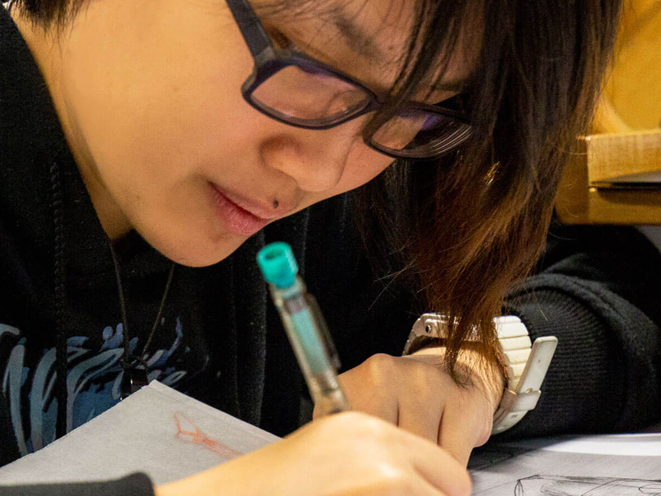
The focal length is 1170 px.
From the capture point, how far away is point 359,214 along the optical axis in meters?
0.96

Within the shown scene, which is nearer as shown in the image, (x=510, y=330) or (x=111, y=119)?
(x=111, y=119)

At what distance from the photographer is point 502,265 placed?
32.7 inches

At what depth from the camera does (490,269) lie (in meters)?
0.83

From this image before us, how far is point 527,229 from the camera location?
32.7 inches

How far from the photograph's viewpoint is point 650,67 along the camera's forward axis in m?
3.09

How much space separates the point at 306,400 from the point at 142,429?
0.46 metres

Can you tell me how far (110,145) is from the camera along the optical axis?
0.69 m

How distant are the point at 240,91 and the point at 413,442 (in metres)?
0.22

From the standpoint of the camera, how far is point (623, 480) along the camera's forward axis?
75cm

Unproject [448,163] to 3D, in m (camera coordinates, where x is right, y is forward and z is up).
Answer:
(0.08, 0.84, 0.06)

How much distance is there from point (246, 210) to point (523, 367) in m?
0.26

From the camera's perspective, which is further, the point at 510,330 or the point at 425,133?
the point at 510,330

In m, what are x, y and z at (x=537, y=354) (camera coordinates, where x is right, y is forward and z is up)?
(0.13, 0.81, -0.07)

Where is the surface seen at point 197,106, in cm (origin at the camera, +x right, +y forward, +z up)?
(-7, 63, 8)

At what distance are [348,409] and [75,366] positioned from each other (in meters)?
0.31

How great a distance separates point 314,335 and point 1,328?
0.31 meters

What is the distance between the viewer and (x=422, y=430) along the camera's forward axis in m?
0.74

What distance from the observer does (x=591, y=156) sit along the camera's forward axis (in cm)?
99

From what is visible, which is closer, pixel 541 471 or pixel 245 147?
pixel 245 147

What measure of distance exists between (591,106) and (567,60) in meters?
0.10
